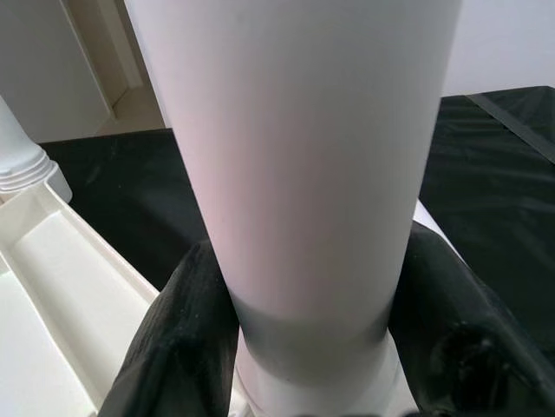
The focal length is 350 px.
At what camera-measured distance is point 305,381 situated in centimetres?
7.5

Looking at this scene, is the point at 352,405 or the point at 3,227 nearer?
the point at 352,405

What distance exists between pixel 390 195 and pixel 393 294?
1.01 inches

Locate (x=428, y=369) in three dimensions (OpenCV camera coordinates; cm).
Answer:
(2.6, 2.9, 6.1)

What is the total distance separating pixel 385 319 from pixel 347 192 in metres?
0.034

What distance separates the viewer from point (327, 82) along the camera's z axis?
0.045 m

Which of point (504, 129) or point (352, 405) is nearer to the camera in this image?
point (352, 405)

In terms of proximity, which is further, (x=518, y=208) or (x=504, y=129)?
(x=504, y=129)

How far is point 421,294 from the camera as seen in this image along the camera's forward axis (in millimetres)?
63

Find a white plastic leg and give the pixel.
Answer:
(295, 156)

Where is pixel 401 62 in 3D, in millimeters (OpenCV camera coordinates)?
(16, -18, 45)

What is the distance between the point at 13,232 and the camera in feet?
1.073

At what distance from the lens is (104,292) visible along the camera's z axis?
0.274 m

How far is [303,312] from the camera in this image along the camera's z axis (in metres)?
0.060

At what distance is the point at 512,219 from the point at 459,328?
11.85 inches

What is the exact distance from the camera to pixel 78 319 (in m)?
0.252

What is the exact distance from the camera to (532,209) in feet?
1.016

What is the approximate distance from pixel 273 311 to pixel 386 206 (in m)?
0.027
